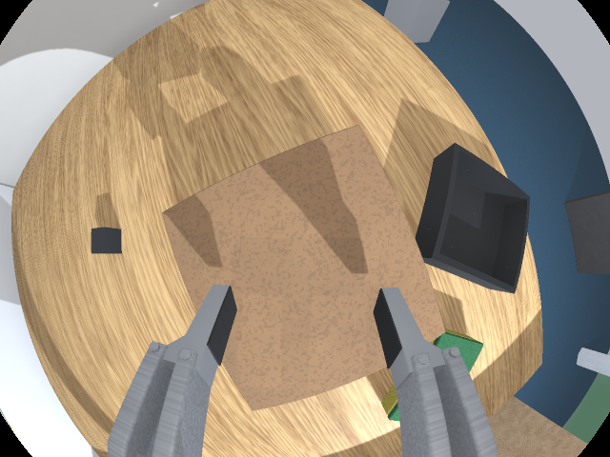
Operator: Compute the distance along the gripper's forward axis from the finger tips to the box at column 303, row 266.
Robot: 0.024 m.
Operator: From the jaws, how far left or right is the cube at column 106, row 241?
Robot: Left: 0.201 m.
Operator: Still short of the cube at column 106, row 241 after the jaws advance 0.1 m straight ahead?
Robot: No.
Operator: Give the fingertip-relative position of the tray at column 474, row 221, gripper frame.
Robot: Right: 0.167 m, then up: 0.007 m, then forward: 0.084 m.
Operator: How far ahead of the fingertips, along the approach axis, is the point at column 396, row 228?
Robot: 0.036 m.
Operator: Does the point at column 252, row 317 lie on the left-hand or right-hand side of the gripper?
Robot: Left.
Operator: Vertical misalignment, gripper frame, to the box at column 303, row 266: how much and which way?
Robot: Up: 0.005 m.
Operator: Teleop check — nudging the hand 0.01 m forward, would it still be short of the point at column 312, row 273?
Robot: Yes.
